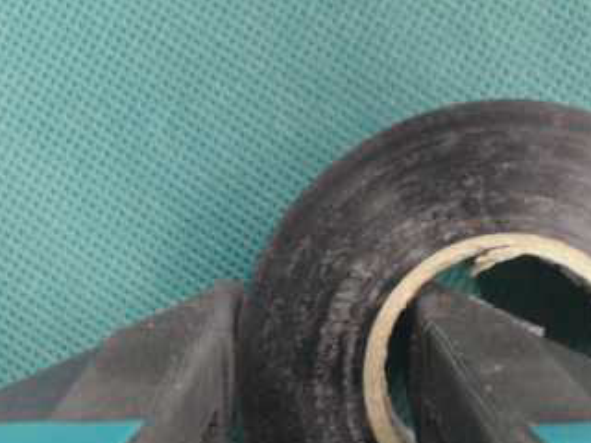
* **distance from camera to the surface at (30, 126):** 16.6 centimetres.
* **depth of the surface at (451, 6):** 16.2 centimetres.
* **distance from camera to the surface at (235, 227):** 16.4 centimetres.
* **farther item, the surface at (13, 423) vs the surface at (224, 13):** The surface at (224, 13).
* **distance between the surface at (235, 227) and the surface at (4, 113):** 3.6 centimetres.
